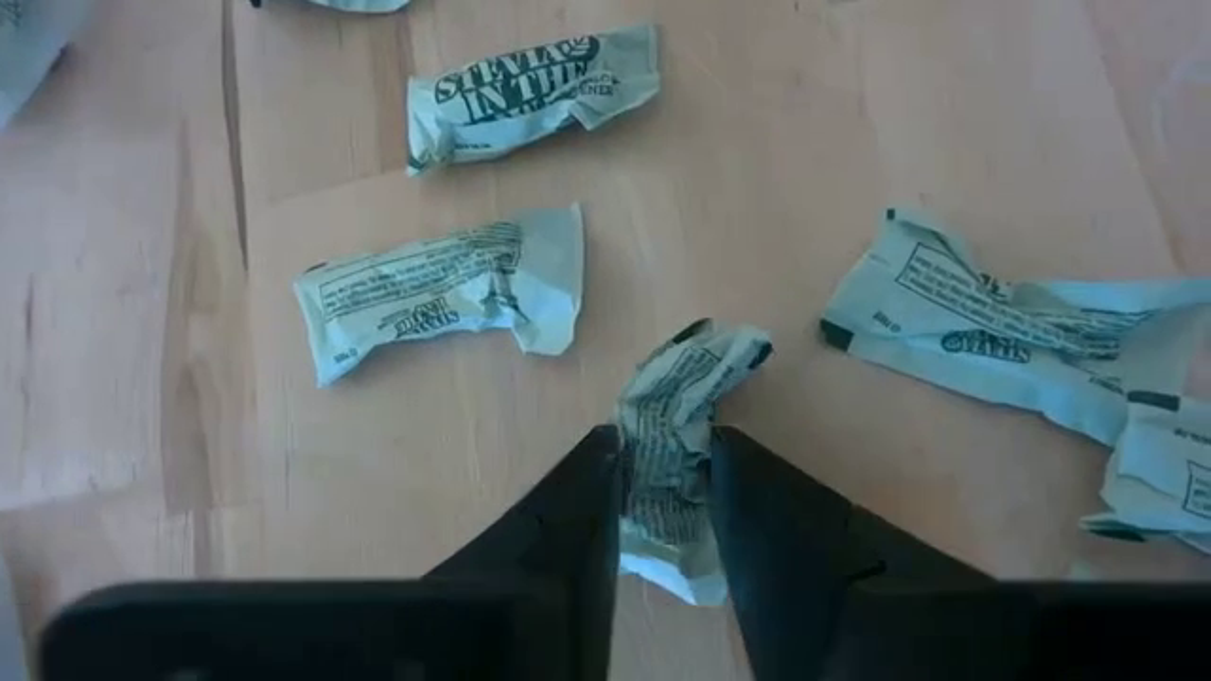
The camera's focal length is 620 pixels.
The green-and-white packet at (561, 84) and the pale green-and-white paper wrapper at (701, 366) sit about 6.0 centimetres from each other.
